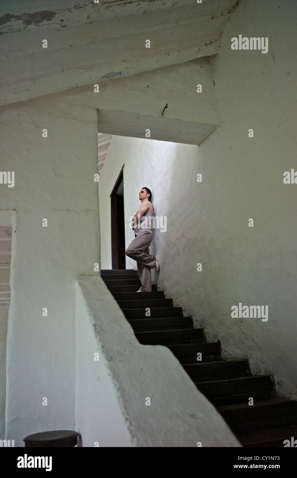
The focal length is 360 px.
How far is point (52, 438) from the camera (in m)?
2.531
